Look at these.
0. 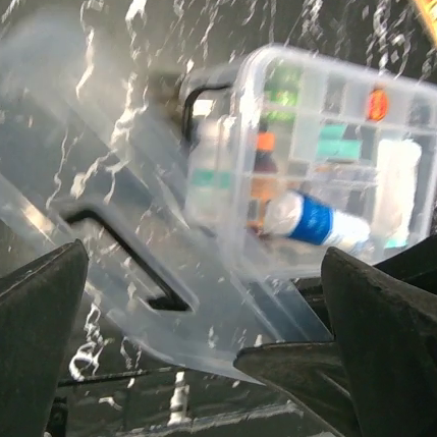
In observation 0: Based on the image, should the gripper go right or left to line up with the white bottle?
right

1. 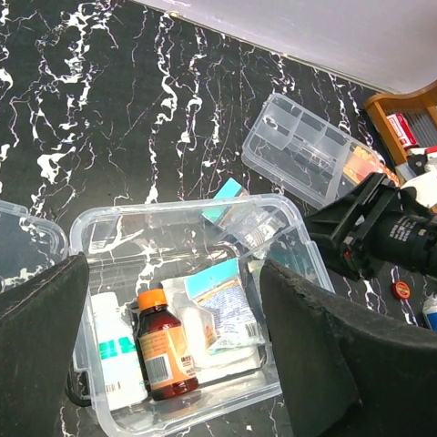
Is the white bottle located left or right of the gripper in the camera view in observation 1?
left

